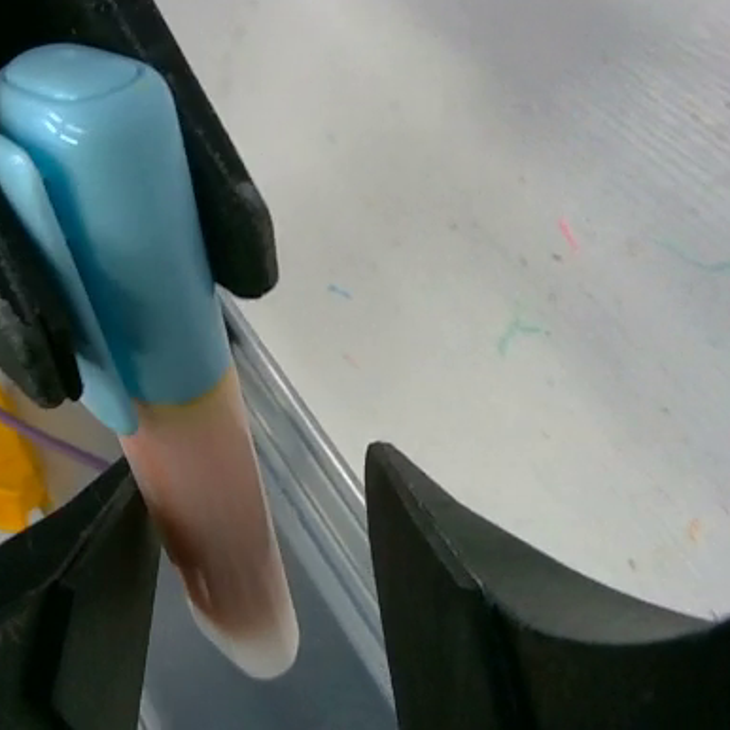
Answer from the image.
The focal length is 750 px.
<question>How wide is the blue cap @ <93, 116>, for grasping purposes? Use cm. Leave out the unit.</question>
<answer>1.4</answer>
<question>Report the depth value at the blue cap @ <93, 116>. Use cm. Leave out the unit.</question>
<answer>7.0</answer>
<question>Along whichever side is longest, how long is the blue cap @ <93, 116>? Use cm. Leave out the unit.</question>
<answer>4.2</answer>
